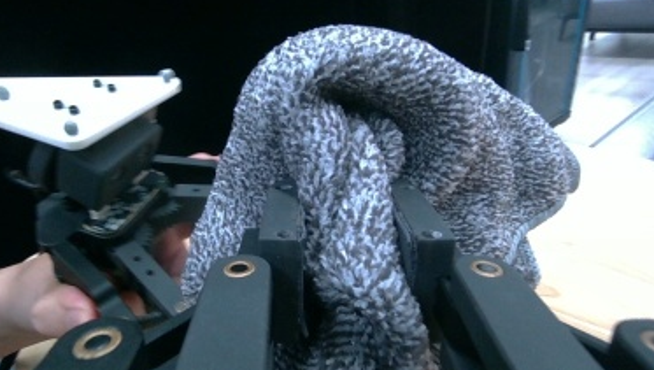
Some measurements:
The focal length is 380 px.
The spot at pixel [611, 20] sits 255 centimeters from the camera.
The spot at pixel [418, 179] is at a depth of 10 centimeters.
The nearer to the camera, of the spot at pixel [640, 313] and the spot at pixel [295, 125], is the spot at pixel [295, 125].
As the crow flies, the spot at pixel [640, 313] to the spot at pixel [419, 307] is 28 centimeters.
The extra depth of the spot at pixel [155, 125] over the spot at pixel [442, 369] is 10 centimeters.
